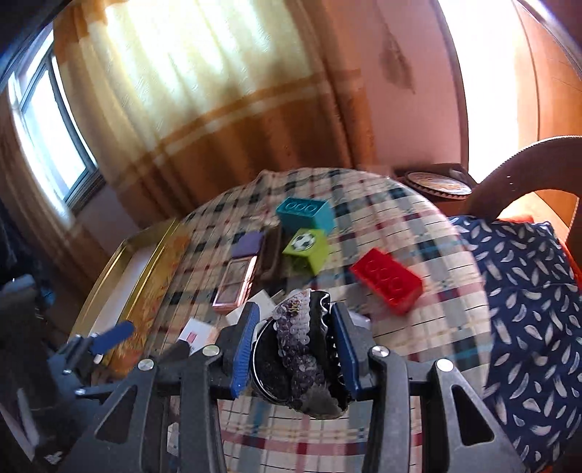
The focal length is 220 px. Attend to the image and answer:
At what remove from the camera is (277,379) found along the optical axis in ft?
0.295

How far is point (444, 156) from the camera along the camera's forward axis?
2.474 feet

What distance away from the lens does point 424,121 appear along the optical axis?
2.142ft

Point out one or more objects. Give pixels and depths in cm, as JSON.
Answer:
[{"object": "sequined black pouch", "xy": [298, 350], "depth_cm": 9.3}, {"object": "plaid tablecloth", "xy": [418, 233], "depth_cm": 21.2}]

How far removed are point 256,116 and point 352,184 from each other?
41.7cm

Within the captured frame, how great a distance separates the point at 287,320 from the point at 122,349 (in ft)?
0.788

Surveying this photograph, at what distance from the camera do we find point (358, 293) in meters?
0.200

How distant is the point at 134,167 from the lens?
621 millimetres

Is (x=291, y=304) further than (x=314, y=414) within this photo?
Yes

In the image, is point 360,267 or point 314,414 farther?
point 360,267

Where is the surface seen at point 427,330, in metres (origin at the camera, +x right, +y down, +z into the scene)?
(0.104, 0.062, 0.143)

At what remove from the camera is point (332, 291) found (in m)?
0.214

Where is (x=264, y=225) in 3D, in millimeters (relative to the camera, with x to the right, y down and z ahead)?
(-45, -40, 344)

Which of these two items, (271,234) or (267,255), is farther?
(271,234)

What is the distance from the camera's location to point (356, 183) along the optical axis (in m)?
0.323

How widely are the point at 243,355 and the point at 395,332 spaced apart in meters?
0.129

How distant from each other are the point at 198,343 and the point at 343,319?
0.528 ft

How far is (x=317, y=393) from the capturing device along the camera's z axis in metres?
0.081
